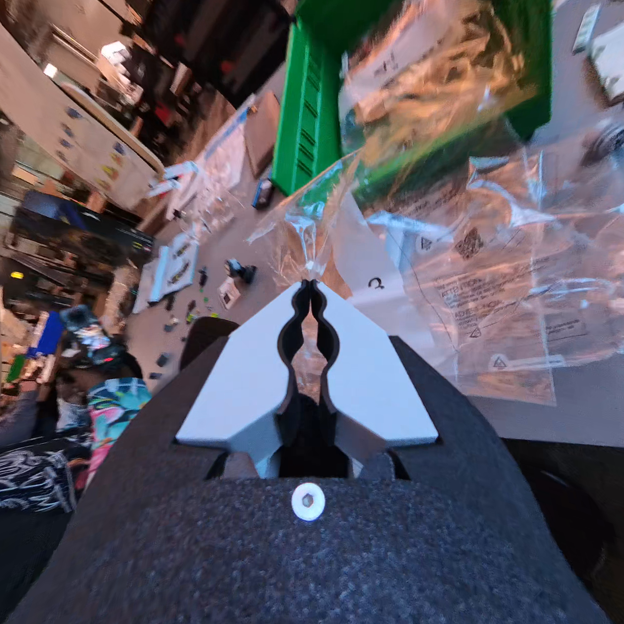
What depth would a depth sensor at the camera report for point column 367, row 406? -> 0.072 m
Can you tell me which is farther away, point column 271, row 87 or point column 612, row 5? -> point column 271, row 87
Quick one: depth of point column 584, row 17? -> 0.207 m
Of the two, point column 549, row 47 and point column 143, row 56, which one is farther back? -> point column 143, row 56
